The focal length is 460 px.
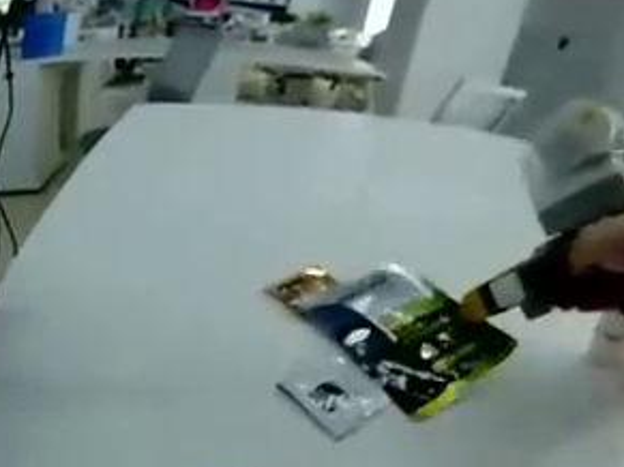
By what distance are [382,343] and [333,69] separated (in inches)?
91.55

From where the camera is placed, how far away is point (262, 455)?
0.253 meters

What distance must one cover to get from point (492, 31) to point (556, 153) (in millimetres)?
2861

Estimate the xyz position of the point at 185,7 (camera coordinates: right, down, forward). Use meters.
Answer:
(-1.672, -2.593, 4.736)

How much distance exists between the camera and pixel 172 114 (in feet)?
3.230

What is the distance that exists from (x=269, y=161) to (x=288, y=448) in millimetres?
538

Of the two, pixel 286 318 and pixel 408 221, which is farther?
pixel 408 221

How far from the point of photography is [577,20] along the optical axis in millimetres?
2682

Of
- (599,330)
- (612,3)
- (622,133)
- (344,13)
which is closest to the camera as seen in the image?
(622,133)

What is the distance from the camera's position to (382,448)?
0.857 ft

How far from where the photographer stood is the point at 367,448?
0.857ft

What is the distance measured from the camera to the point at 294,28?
13.458 feet

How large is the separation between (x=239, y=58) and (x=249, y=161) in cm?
175.4

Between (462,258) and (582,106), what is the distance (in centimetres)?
29.8

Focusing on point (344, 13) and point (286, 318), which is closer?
point (286, 318)

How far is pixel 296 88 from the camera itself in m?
4.243

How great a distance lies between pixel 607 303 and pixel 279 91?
4.357 meters

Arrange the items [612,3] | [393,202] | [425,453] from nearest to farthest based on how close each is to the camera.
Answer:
[425,453]
[393,202]
[612,3]

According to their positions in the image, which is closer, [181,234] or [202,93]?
[181,234]

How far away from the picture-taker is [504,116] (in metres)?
1.514

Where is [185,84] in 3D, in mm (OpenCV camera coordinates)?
(-599, -651, 1902)

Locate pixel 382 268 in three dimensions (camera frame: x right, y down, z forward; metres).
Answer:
(0.073, 0.037, 0.465)

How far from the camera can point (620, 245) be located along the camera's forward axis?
0.205 m
